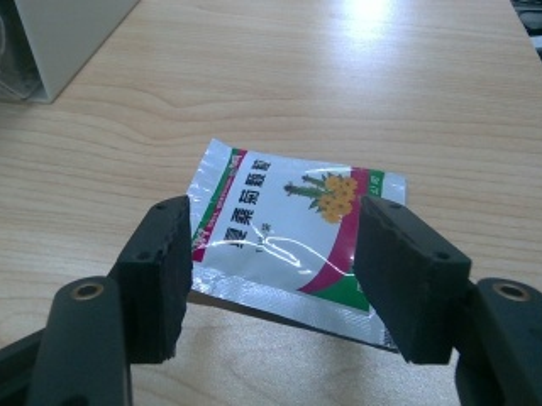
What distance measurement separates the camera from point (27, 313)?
121 mm

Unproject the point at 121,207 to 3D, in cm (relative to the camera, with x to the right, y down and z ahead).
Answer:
(-6.3, 0.2, 15.0)

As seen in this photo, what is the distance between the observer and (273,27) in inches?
9.32

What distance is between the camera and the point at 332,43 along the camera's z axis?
0.23 meters

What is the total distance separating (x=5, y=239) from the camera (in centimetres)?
13.9

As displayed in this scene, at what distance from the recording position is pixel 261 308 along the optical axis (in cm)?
12.4

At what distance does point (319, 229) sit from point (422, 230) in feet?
0.20

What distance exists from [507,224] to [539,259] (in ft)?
0.05

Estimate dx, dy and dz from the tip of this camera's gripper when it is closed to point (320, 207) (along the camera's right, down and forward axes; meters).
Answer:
(0.019, -0.005, 0.032)

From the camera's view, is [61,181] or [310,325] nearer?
[310,325]

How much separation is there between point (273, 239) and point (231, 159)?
0.04 metres

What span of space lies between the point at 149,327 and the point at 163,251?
0.050ft

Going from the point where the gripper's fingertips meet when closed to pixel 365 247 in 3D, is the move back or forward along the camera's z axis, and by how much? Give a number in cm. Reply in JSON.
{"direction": "back", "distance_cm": 1.7}

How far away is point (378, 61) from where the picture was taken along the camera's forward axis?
0.21 metres

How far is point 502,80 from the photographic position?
0.20m

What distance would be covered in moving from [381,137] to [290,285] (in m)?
0.09

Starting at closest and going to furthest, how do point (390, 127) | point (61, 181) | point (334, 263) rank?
point (334, 263) → point (61, 181) → point (390, 127)

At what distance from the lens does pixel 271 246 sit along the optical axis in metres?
0.14

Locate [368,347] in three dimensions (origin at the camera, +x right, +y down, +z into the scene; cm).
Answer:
(3.1, 4.6, 12.0)

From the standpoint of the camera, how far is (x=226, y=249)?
0.443ft

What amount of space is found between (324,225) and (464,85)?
126mm

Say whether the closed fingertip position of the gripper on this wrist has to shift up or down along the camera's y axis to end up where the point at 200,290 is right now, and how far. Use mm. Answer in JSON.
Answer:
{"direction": "down", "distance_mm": 24}

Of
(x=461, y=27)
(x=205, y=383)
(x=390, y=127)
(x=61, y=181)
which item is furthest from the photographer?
(x=461, y=27)

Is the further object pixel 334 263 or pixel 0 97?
pixel 0 97

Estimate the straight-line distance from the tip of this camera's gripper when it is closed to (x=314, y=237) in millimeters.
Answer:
30

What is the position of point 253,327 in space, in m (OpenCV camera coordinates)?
(-0.006, 0.042, 0.123)

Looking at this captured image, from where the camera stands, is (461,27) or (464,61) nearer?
(464,61)
